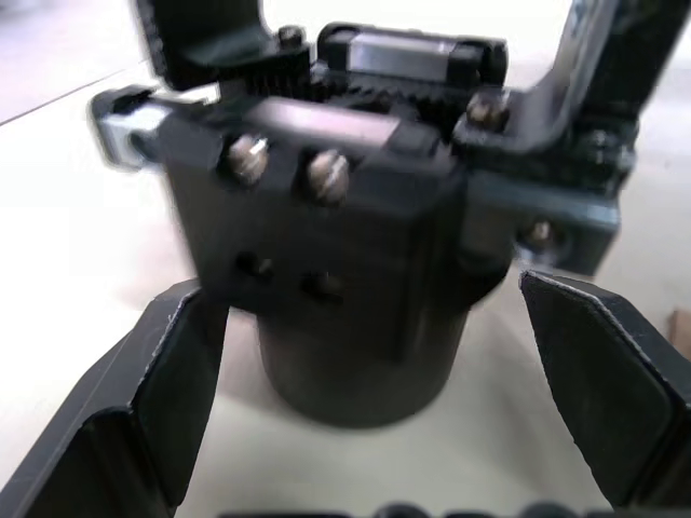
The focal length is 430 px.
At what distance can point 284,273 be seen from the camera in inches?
2.32

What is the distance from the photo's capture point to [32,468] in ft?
0.165

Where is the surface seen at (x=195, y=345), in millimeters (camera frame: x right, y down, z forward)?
(-26, 16, 74)

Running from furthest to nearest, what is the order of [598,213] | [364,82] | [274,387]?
[274,387] > [364,82] > [598,213]

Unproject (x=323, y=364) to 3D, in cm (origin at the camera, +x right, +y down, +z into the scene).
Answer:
(-0.4, 2.0, 7.9)

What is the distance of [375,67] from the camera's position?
7.5cm

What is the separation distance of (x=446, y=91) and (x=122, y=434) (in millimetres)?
70

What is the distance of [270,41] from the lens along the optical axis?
0.243 feet

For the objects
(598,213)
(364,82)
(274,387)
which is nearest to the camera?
(598,213)

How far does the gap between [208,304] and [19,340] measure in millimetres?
61

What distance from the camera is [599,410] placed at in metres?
0.069

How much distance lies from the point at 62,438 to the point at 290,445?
4.7cm

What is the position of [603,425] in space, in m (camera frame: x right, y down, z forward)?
(0.042, 0.028, 0.068)

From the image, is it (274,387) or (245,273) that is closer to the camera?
(245,273)

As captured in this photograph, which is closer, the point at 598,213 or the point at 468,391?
the point at 598,213

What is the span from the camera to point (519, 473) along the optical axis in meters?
0.081

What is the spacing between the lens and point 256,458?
0.283 feet

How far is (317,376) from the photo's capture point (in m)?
0.083

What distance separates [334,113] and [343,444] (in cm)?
6.7

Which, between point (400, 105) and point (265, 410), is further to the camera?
point (265, 410)

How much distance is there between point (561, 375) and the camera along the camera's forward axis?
81 millimetres

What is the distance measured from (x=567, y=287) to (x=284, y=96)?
0.210ft

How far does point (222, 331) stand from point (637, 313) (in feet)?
0.261
